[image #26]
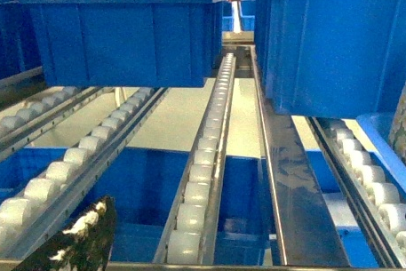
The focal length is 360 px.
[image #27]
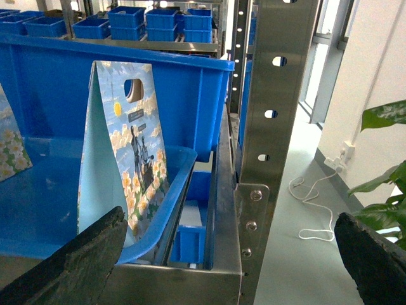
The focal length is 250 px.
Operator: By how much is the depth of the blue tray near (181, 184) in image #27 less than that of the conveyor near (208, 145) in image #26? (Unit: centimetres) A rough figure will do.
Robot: 14
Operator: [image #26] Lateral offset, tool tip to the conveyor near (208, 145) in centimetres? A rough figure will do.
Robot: 4 to the left
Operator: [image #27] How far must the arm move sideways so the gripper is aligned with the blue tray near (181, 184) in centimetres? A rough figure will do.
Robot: 4 to the left
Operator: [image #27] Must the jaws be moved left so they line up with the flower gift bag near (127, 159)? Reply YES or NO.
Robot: YES.
